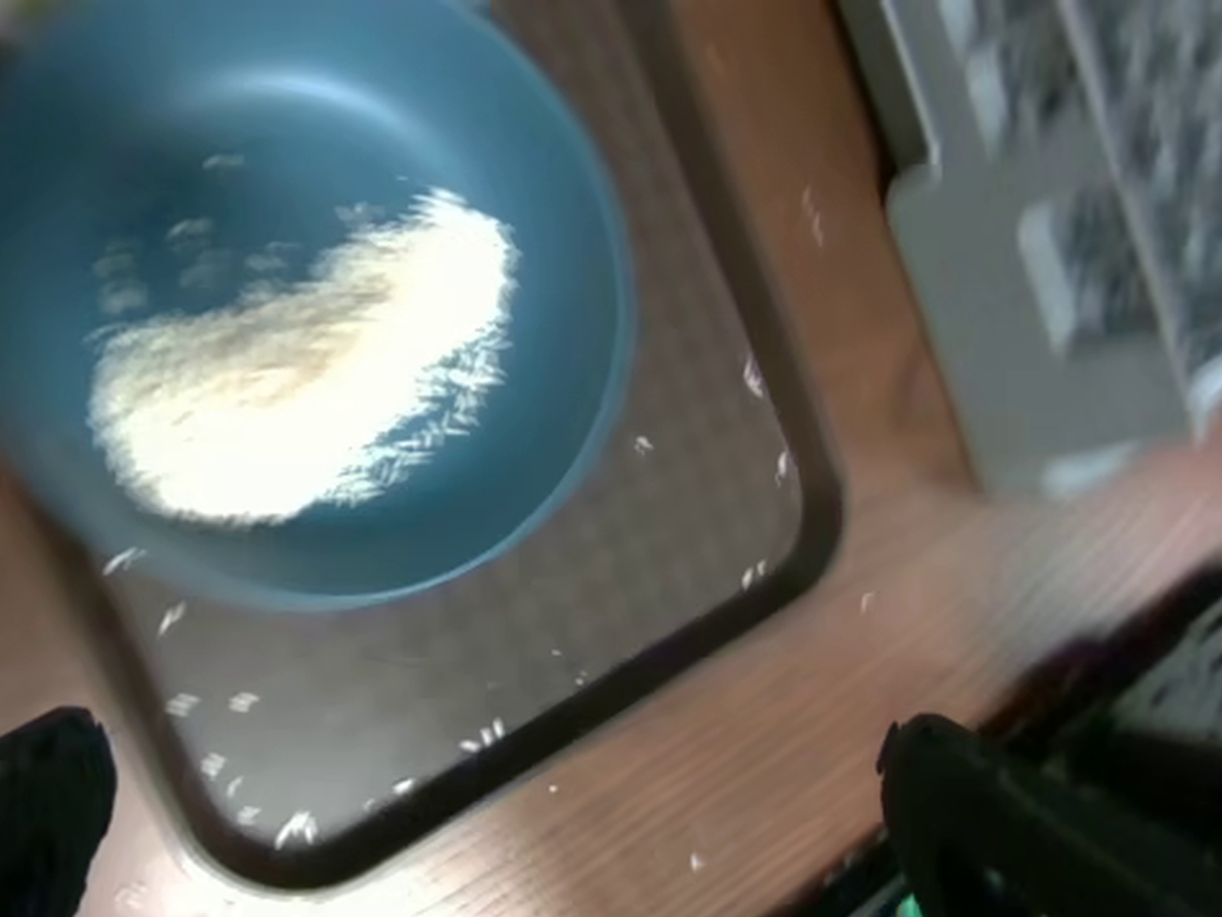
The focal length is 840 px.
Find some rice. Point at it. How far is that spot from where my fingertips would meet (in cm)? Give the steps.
Where the fingertips would meet: at (487, 760), depth ≈ 9.5 cm
Rice: at (299, 360), depth ≈ 28.9 cm
Forward = object depth - fingertip depth = 28.9 - 9.5 = 19.4 cm
Right of the fingertips ≈ -6.7 cm
Down from the fingertips ≈ -7.0 cm
Straight-line distance = sqrt(forward^2 + right^2 + down^2) = sqrt(19.4^2 + (-6.7)^2 + (-7.0)^2) = 21.7 cm
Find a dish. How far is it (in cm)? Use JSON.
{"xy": [517, 232], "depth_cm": 30.8}
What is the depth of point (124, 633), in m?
0.264
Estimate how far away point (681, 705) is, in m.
0.338
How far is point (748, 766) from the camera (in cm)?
34.7
